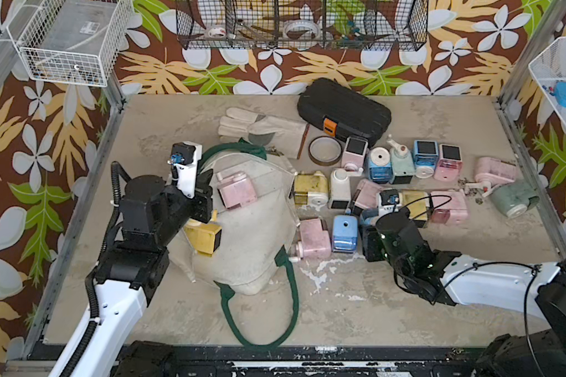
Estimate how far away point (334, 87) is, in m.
1.20
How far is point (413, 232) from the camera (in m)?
0.70
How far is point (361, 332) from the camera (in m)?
0.82
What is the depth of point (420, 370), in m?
0.78
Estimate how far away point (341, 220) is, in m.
0.89
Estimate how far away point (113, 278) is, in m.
0.55
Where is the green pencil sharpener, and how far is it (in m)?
(402, 173), 0.997 m
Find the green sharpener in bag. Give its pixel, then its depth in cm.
(514, 198), 96.1 cm
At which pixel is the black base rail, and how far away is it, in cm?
(261, 376), 77.4 cm
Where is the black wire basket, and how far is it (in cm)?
(291, 4), 100.0 cm
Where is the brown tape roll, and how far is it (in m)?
(324, 150), 1.111 m
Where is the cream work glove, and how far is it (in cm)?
(237, 121), 116.9 cm
